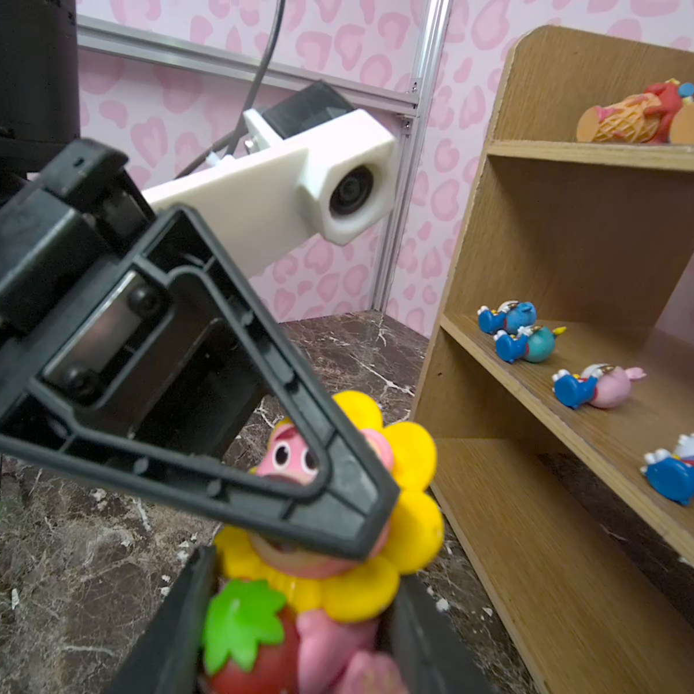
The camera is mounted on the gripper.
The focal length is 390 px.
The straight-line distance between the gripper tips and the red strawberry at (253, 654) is 3.2 cm.
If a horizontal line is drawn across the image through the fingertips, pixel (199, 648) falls below it.
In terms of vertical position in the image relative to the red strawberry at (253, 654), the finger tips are further up.
